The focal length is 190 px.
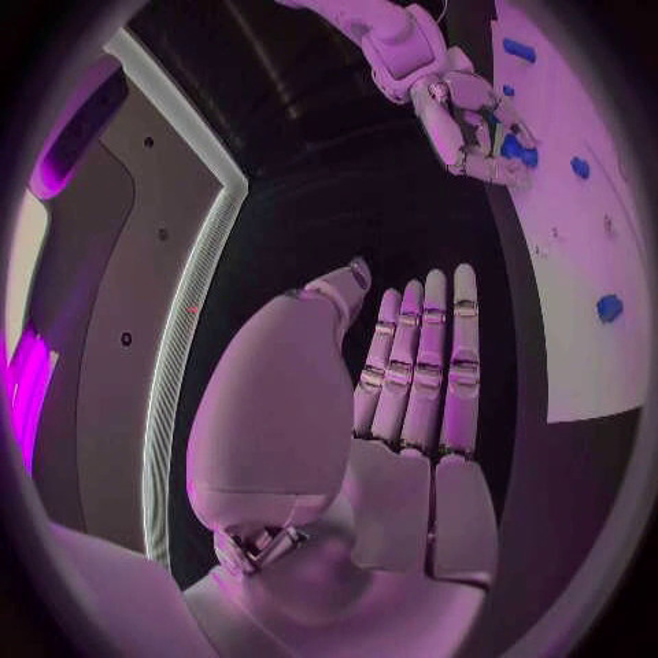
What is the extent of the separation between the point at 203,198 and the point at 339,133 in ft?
3.651

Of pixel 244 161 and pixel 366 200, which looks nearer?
pixel 366 200

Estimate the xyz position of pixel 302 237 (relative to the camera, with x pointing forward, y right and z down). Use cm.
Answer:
(89.0, -15.3, -37.0)

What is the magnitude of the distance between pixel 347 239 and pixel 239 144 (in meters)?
1.344

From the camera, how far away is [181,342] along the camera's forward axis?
96.0 cm

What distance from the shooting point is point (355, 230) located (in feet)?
2.524

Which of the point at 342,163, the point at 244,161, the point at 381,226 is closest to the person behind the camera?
the point at 381,226

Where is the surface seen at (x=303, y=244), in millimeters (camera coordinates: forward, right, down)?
(870, -142, -332)

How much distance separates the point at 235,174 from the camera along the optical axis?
1287 millimetres

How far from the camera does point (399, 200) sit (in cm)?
72.2

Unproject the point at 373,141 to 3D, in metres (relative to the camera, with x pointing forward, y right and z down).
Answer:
(0.929, 0.261, -0.949)

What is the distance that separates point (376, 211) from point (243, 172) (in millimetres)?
1398

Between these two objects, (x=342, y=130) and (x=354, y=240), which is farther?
(x=342, y=130)

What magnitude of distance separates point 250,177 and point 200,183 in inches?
19.94

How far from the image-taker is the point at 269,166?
135.3 centimetres

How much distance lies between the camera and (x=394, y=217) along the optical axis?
70.9 cm

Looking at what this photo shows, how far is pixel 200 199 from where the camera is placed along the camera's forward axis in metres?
1.096

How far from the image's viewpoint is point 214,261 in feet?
3.787

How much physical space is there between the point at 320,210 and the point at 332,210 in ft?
0.256

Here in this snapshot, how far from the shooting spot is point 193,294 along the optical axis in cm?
105.0

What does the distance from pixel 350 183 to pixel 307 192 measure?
279 mm

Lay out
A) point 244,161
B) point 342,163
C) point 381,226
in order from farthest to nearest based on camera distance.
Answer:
point 244,161, point 342,163, point 381,226

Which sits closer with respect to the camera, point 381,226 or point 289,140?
point 381,226
